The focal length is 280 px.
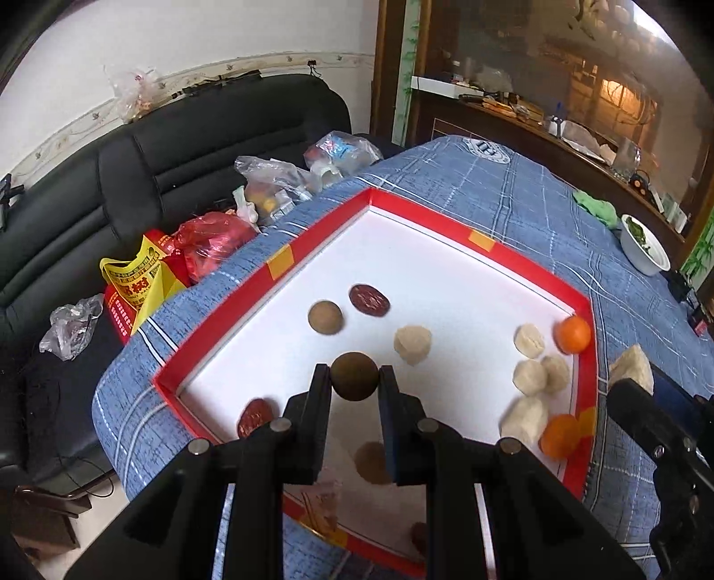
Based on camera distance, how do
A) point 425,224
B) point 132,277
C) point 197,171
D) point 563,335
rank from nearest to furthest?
1. point 563,335
2. point 425,224
3. point 132,277
4. point 197,171

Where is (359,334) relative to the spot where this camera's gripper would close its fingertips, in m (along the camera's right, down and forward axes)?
(0.004, -0.013, 0.054)

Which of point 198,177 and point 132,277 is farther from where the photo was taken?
point 198,177

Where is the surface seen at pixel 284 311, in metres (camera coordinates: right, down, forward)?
(-0.049, 0.007, 0.191)

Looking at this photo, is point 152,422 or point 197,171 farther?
point 197,171

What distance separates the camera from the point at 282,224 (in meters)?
0.252

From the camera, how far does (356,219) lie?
0.268 metres

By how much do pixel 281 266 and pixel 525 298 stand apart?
0.710 ft

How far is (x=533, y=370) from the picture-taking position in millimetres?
159

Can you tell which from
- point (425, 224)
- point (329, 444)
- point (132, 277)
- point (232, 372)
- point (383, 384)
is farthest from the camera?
point (132, 277)

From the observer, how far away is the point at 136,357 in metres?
0.154

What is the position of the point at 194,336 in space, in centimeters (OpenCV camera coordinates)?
(-9.5, 2.0, 14.4)

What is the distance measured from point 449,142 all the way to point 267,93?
0.751m

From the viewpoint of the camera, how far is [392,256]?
0.783ft

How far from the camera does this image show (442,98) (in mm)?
813

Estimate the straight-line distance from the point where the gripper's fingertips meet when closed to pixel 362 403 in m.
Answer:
0.035

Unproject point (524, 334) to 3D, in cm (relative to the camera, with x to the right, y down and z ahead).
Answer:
(13.1, 2.5, 18.2)

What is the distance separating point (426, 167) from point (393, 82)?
1.065m

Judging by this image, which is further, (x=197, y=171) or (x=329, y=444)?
(x=197, y=171)

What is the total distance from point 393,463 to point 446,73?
1.336m

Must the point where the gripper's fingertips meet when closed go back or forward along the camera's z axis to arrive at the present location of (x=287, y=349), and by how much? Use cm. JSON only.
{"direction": "forward", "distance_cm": 4.3}

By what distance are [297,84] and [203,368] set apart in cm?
114.3

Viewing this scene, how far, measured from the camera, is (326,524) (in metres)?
0.091

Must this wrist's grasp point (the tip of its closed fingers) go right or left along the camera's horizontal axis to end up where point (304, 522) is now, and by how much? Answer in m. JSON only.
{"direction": "left", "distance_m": 0.021}

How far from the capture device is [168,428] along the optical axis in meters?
0.122

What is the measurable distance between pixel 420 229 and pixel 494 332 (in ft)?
0.417

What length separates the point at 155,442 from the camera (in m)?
0.115
